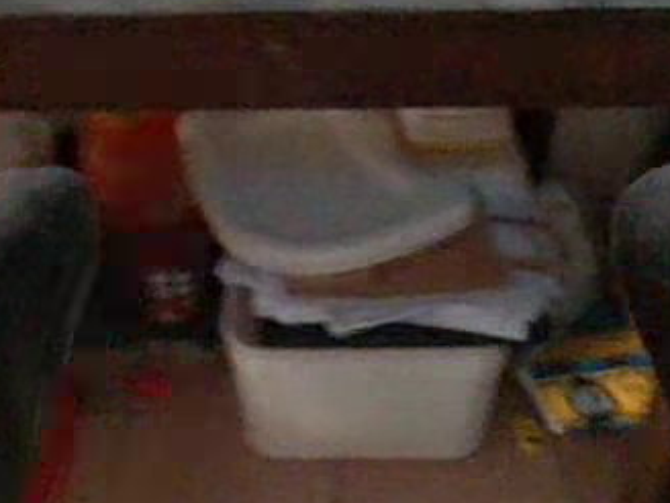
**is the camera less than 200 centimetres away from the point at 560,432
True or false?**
true

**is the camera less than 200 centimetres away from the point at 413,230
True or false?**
true

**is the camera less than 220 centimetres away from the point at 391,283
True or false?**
true

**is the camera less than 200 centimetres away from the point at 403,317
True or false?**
true

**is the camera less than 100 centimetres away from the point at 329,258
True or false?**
true

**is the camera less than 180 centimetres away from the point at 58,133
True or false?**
true

